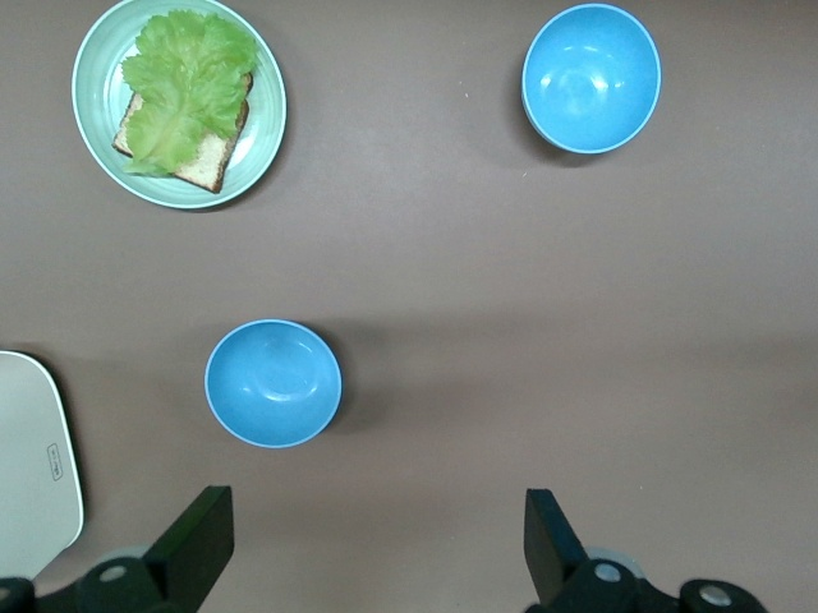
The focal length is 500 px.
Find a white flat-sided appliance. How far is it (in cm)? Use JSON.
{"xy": [35, 461], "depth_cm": 48.1}
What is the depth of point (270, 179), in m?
0.51
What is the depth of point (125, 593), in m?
0.10
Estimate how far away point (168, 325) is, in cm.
53.0
